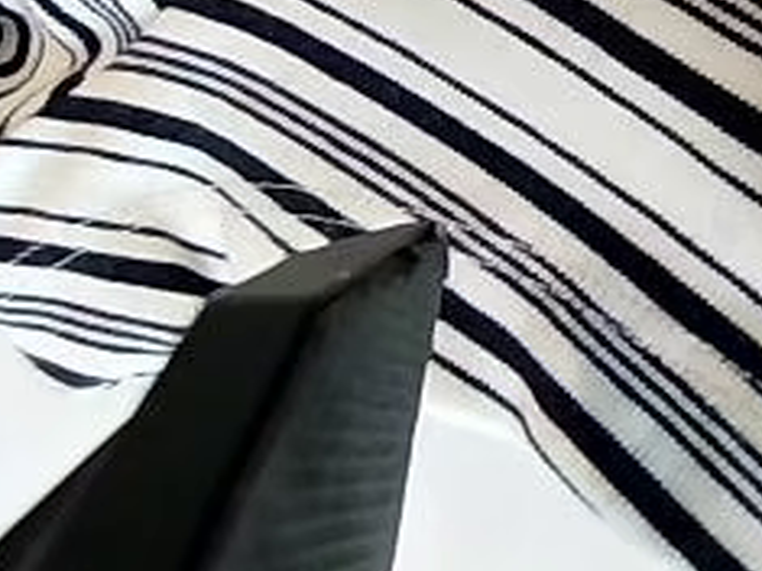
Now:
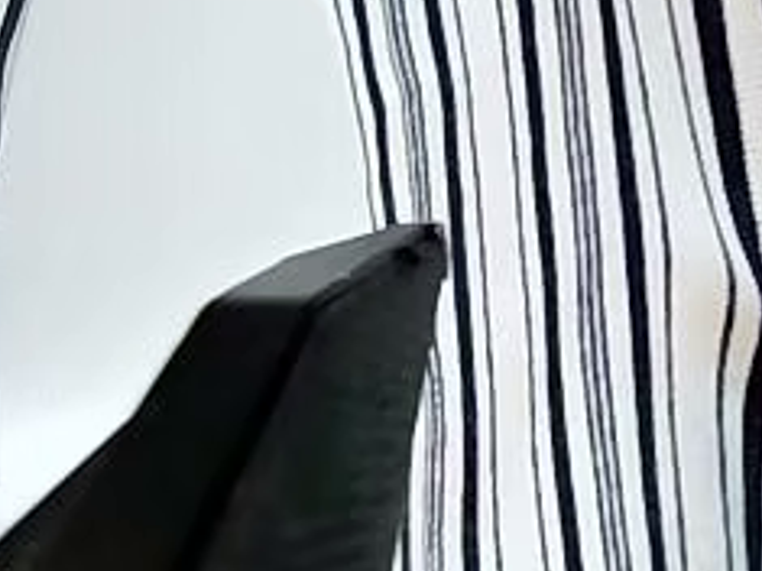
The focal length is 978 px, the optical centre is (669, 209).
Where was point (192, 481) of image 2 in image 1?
on the gripper
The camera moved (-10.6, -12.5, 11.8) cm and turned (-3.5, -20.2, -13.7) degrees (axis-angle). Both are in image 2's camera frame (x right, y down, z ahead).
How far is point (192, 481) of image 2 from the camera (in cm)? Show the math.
In image 1: it moves with the camera, so can't triangulate
Estimated depth: about 5.9 cm
